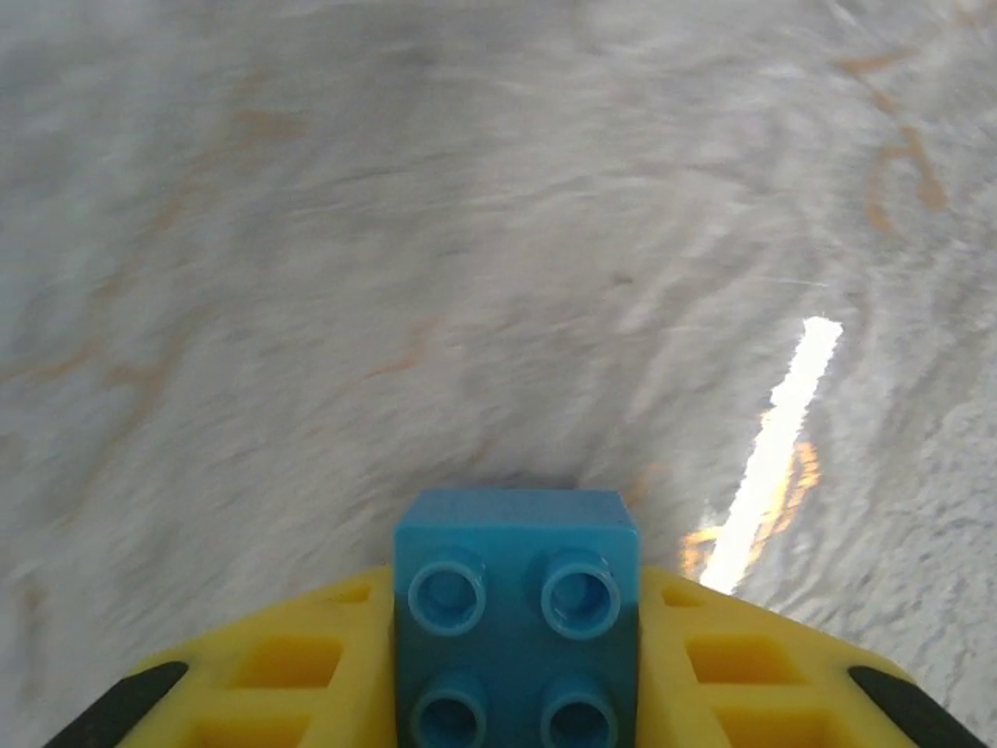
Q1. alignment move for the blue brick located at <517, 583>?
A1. 0.0in to the right, then 0.7in up

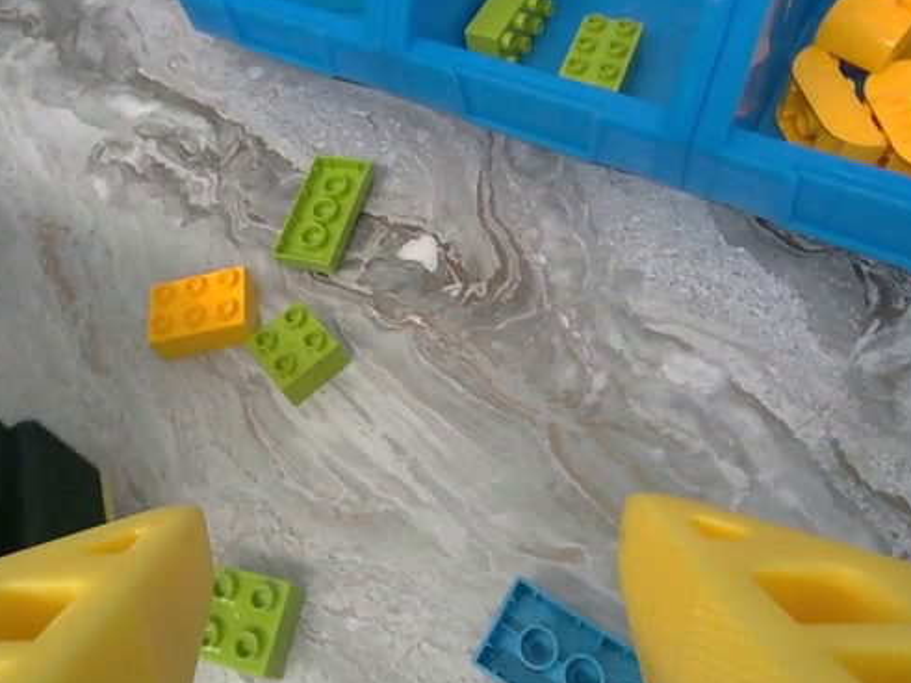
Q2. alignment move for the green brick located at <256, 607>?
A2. 2.1in to the left, then 5.9in down

